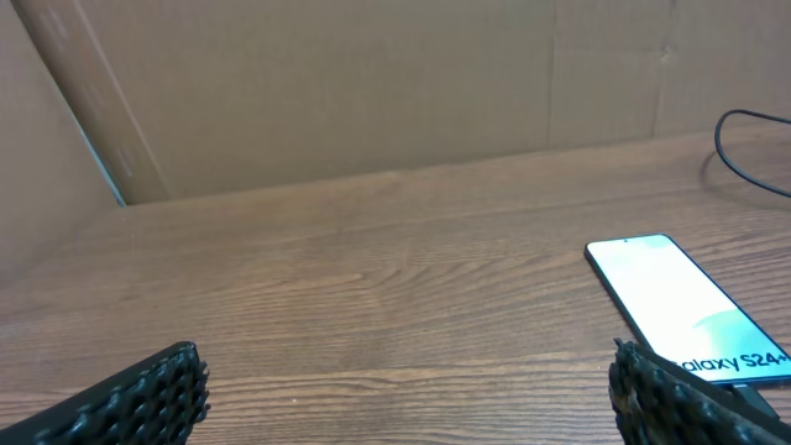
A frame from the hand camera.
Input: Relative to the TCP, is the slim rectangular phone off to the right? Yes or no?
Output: Yes
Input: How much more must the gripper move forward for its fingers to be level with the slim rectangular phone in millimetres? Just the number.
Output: 153
